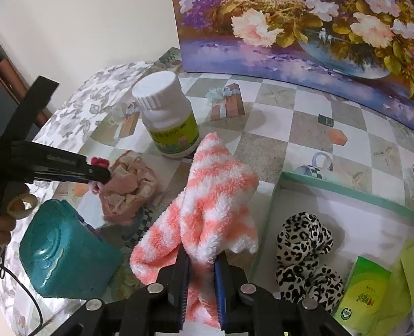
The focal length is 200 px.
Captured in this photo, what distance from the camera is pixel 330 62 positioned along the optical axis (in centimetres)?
25.9

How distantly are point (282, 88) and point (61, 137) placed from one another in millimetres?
465

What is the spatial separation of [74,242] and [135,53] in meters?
0.557

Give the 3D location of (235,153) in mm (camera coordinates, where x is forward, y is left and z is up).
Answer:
(249, -35, 18)

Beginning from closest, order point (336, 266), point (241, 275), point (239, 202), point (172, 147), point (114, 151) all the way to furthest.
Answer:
point (241, 275) < point (239, 202) < point (336, 266) < point (172, 147) < point (114, 151)

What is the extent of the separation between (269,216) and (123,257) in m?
0.161

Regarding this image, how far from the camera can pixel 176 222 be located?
0.120m

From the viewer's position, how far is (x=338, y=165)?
214mm

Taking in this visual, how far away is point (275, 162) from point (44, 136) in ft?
1.789

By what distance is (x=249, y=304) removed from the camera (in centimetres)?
6.3

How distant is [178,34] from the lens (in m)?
0.339

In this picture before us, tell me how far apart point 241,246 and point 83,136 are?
374 mm

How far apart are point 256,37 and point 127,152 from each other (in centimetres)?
28.6

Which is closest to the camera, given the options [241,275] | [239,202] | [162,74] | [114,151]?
[241,275]

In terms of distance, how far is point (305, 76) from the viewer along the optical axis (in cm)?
29.8

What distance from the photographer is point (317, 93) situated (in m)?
0.297

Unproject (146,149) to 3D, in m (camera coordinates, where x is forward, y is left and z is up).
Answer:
(0.282, 0.087, 0.028)

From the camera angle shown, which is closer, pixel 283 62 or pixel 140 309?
pixel 140 309

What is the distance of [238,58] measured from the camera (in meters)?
0.332

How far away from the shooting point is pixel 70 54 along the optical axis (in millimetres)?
568

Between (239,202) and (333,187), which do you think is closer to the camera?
(239,202)

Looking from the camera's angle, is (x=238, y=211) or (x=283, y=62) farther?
(x=283, y=62)

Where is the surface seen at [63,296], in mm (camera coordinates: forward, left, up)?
(117, 128, -109)
